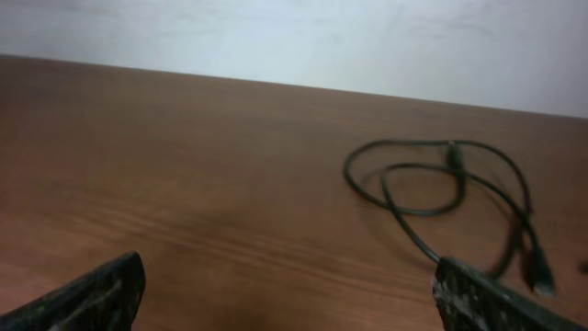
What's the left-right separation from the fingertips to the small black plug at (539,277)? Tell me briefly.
21.1 cm right or so.
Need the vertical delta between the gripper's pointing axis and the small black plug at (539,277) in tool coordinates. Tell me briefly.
Jog 12.1 cm down.
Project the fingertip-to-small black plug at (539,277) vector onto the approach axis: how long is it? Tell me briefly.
Something like 11.9 cm.
